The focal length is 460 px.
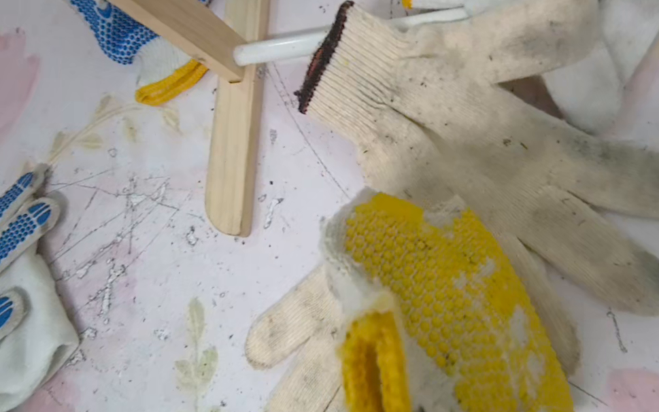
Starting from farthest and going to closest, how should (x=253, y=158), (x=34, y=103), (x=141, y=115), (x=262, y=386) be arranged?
(x=34, y=103), (x=141, y=115), (x=253, y=158), (x=262, y=386)

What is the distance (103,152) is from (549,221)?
0.34 m

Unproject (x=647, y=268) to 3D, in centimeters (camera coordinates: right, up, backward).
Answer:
(14.3, -2.6, -19.1)

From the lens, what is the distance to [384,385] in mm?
77

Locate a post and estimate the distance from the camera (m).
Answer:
(239,79), 0.317 m

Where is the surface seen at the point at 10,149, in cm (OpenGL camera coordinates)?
(-28.9, 5.0, -45.5)

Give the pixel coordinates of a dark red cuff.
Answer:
(324, 58)

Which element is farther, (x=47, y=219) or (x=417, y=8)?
(x=47, y=219)

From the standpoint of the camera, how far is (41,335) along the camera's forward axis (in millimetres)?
364

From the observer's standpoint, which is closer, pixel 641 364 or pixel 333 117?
pixel 641 364

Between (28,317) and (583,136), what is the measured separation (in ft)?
1.30

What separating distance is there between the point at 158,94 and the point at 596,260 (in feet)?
1.05

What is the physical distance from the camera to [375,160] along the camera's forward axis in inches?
10.08

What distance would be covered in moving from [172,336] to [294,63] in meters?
0.19

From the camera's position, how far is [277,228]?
0.30 meters

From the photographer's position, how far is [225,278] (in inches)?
12.42

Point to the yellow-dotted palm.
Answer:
[448, 298]

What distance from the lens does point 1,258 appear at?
385mm

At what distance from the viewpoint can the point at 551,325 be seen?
0.20 m

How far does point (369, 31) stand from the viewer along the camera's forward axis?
25.0 cm
